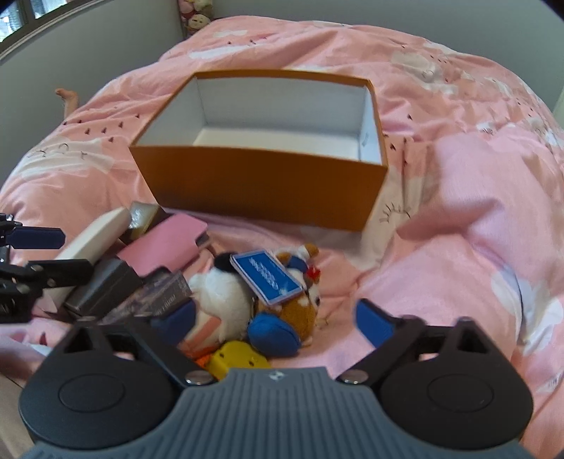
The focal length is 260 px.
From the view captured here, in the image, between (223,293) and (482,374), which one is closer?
(482,374)

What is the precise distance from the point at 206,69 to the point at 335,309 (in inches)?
22.46

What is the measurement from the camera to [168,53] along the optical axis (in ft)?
2.23

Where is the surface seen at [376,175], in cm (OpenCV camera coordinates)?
(9.9, -6.3, 24.7)

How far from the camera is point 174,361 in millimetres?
63

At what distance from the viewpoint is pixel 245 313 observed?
23.3cm

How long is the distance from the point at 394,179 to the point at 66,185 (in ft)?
1.63

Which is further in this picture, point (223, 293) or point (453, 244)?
point (453, 244)

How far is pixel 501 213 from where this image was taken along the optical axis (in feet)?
0.70

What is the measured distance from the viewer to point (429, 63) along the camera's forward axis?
1.736ft

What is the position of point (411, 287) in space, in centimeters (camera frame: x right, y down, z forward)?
(13.3, 4.9, 23.7)

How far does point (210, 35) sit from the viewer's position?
2.473 ft

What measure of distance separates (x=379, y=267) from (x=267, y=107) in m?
0.32

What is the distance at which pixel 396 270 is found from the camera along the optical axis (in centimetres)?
26.7

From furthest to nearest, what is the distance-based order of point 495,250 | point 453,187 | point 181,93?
point 181,93 > point 453,187 > point 495,250

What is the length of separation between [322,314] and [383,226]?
150 millimetres

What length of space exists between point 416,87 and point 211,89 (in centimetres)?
44.0

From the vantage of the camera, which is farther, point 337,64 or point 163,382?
point 337,64

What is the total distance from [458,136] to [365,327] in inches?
15.64

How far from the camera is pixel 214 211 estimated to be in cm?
35.3

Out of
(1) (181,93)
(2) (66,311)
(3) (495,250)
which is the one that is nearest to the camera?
(2) (66,311)

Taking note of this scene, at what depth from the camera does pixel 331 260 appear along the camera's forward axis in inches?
12.50

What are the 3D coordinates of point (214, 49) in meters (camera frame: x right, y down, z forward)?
(-0.166, -0.495, 0.552)
